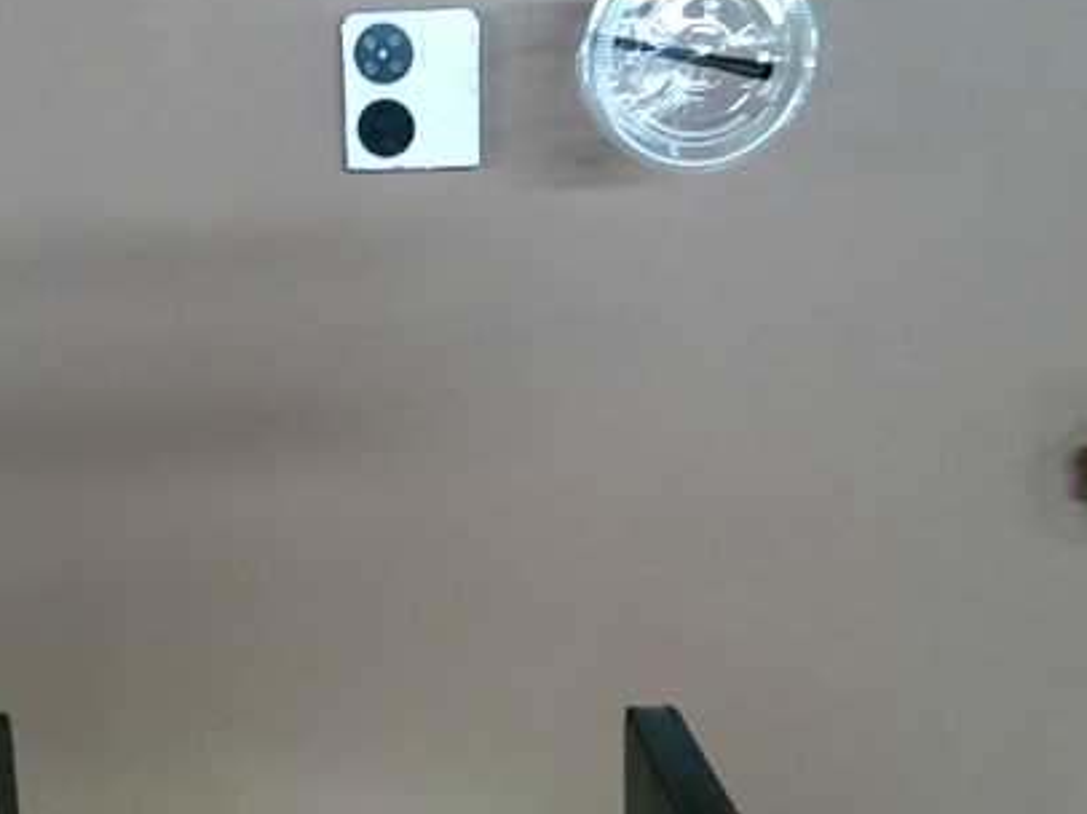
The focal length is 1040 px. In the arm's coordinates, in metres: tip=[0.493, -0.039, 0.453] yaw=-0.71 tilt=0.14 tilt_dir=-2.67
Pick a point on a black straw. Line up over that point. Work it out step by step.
Black straw: at (700, 57)
Where the gripper would land: (404, 262)
Gap right in the picture ≈ 0.129 m
Gap up in the picture ≈ 0.109 m
Picture right, in the arm's axes = (cos(yaw), sin(yaw)) = (cos(-0.71), sin(-0.71)) = (0.758, -0.652)
Picture up, in the arm's axes = (-sin(yaw), cos(yaw)) = (0.652, 0.758)
Move = gap right * picture right + gap up * picture up = 0.129 * (0.758, -0.652) + 0.109 * (0.652, 0.758) = (0.169, -0.001) m
Goal = tip + move = (0.493, -0.039) + (0.169, -0.001) = (0.662, -0.040) m
Length of the move = sqrt(0.169^2 + (-0.001)^2) = 0.169 m
Already lined up (within 0.02 m)? 0.169 >= 0.02, so no
